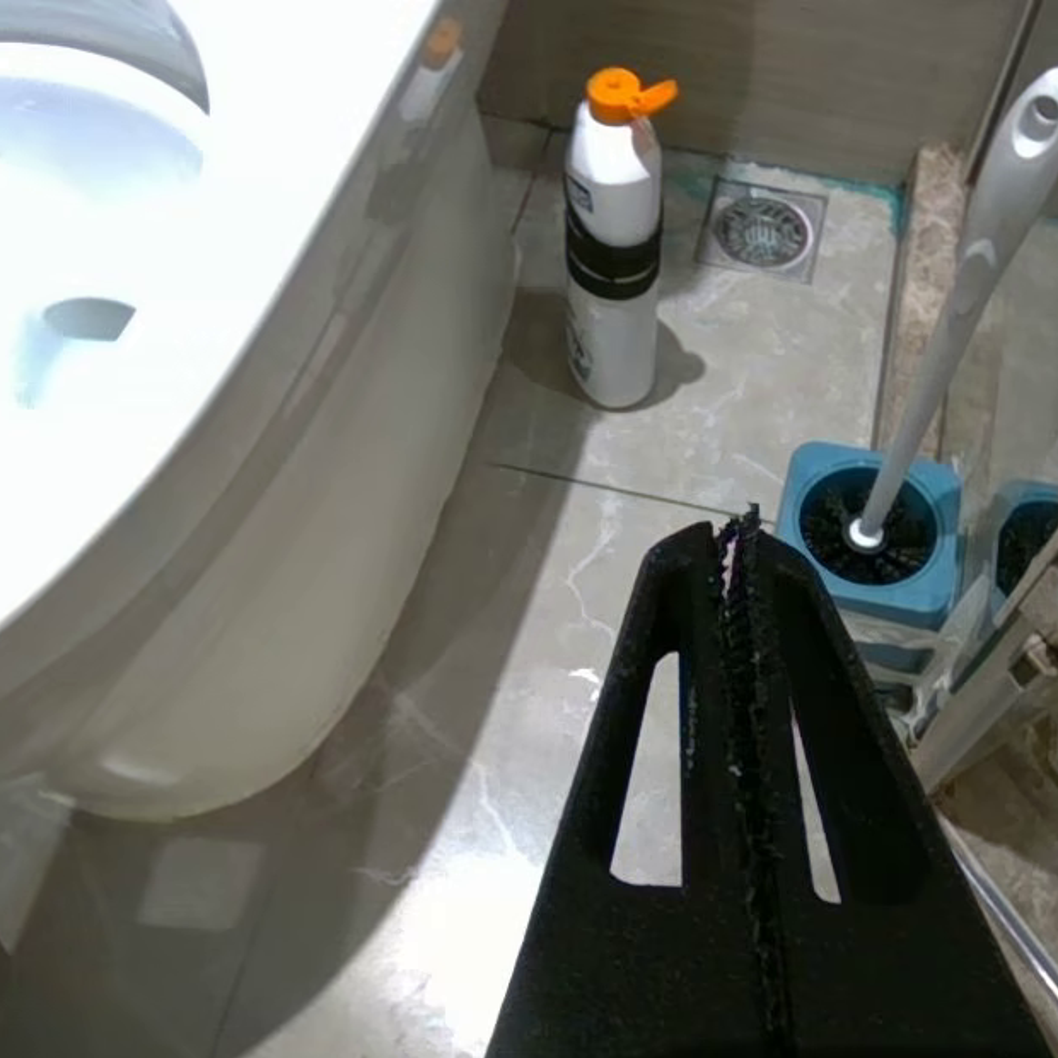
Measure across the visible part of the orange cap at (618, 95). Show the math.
True size ~ 5.0 cm
Endpoints: (587, 95), (676, 95)
Apparent size = 676 - 587 = 89 px
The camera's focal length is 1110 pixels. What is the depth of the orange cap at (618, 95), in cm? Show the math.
Distance from the camera = focal length * true size / apparent size = 1110 * 5.0 / 89 = 62.4 cm
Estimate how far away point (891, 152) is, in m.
0.864
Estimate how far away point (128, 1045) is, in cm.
64.2
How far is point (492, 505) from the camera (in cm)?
76.6
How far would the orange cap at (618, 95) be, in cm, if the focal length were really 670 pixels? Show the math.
Distance from the camera = focal length * true size / apparent size = 670 * 5.0 / 89 = 37.6 cm
